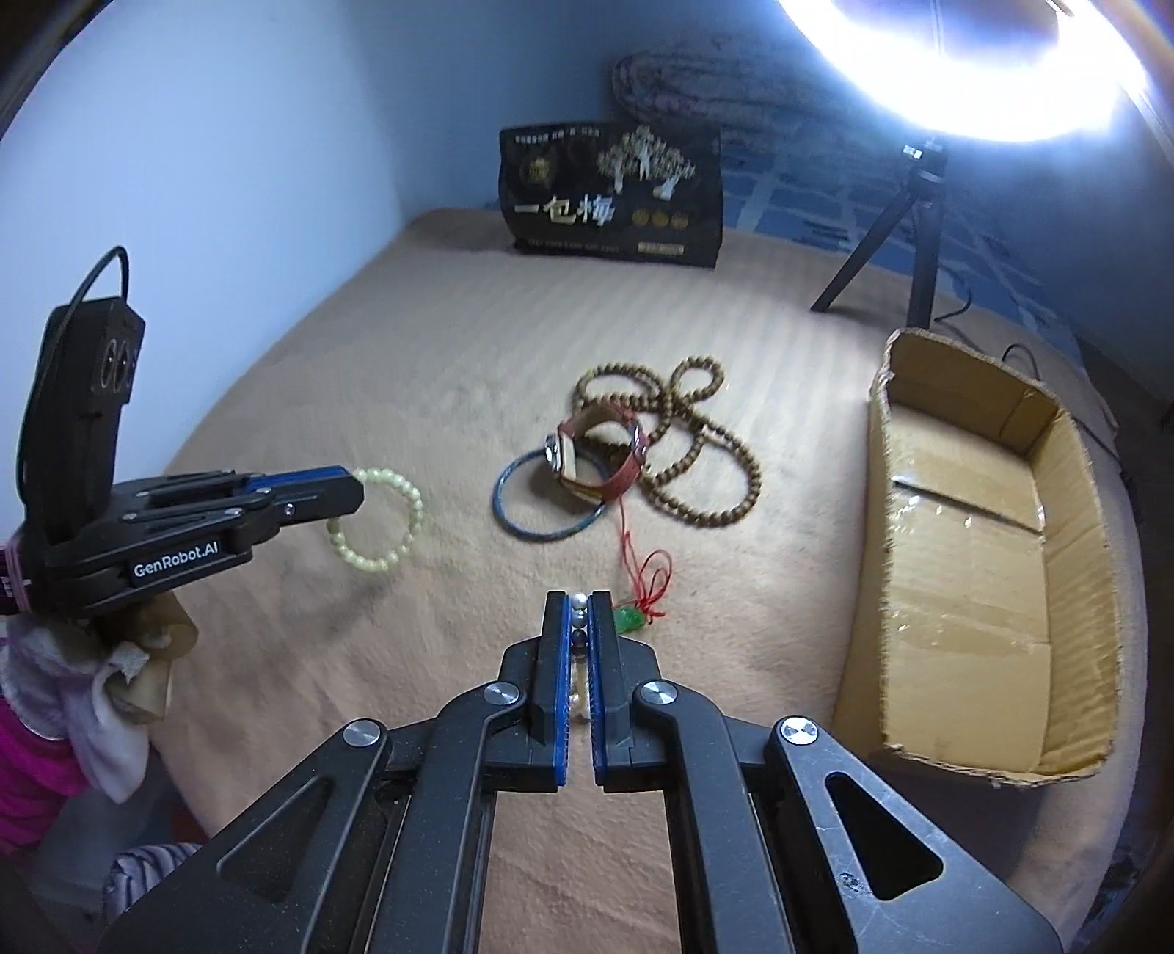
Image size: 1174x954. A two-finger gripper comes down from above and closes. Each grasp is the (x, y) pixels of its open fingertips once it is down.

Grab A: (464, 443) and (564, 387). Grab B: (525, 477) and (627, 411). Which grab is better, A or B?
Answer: B

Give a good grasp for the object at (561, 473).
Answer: [[534, 470], [663, 449]]

